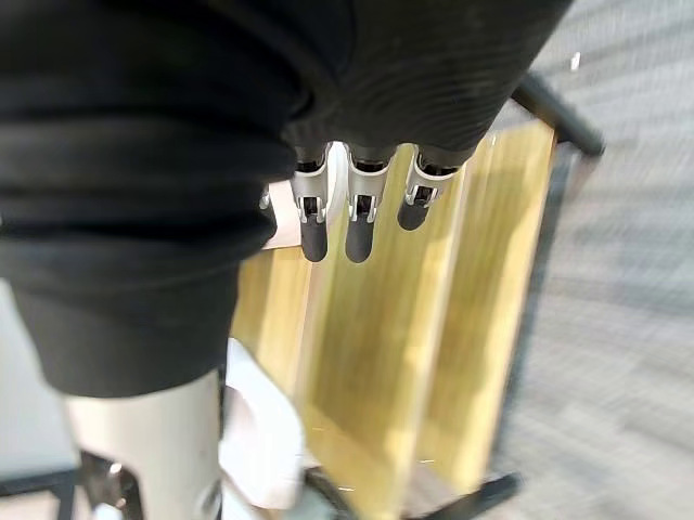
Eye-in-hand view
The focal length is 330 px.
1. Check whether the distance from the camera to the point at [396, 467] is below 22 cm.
no
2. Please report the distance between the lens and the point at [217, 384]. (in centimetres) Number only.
7
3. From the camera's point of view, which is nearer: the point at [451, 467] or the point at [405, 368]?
point at [405, 368]
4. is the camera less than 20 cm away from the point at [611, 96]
no
